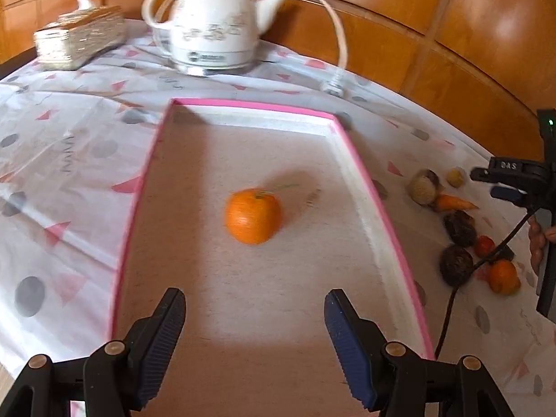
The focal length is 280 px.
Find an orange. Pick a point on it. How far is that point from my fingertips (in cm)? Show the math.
Where the fingertips would meet: at (253, 291), depth ≈ 13.1 cm
Orange: at (252, 209), depth ≈ 17.3 cm
Forward = object depth − fingertip depth = 17.3 − 13.1 = 4.2 cm
Right of the fingertips ≈ -0.1 cm
Down from the fingertips ≈ -4.1 cm
Straight-line distance = √(forward² + right² + down²) = √(4.2² + (-0.1)² + (-4.1)²) = 5.9 cm
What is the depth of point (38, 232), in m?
0.167
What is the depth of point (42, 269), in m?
0.150
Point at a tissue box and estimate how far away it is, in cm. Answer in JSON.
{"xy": [81, 34], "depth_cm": 33.5}
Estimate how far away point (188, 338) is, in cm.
14.4
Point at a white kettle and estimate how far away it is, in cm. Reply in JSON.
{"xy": [214, 28], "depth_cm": 31.7}
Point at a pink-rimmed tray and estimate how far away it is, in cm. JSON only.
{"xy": [254, 371], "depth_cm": 13.9}
